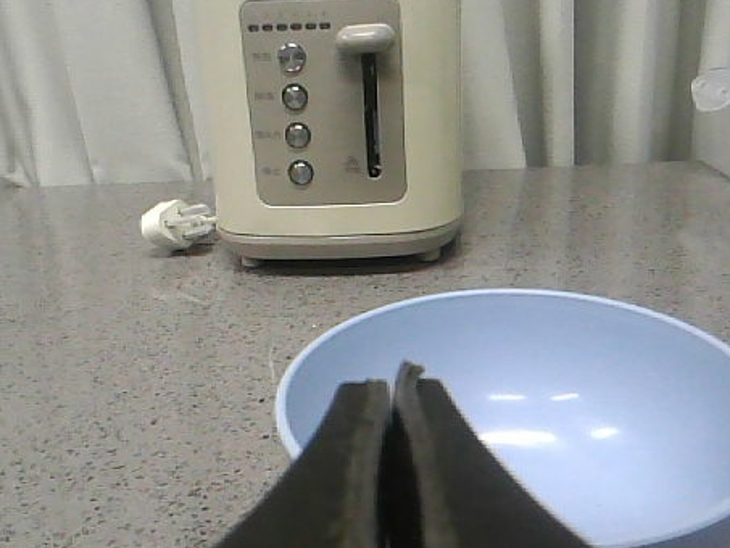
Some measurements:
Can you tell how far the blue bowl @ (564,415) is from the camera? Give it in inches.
Looks like 10.7 in.
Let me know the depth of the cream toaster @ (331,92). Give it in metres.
0.415 m or so.
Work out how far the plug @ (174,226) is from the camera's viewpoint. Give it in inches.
About 19.6 in.
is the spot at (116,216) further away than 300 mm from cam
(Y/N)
Y
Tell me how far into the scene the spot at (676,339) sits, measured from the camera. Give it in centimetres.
The camera is 24.8 cm from the spot at (676,339).
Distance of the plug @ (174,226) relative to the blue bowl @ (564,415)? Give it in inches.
Roughly 12.0 in.
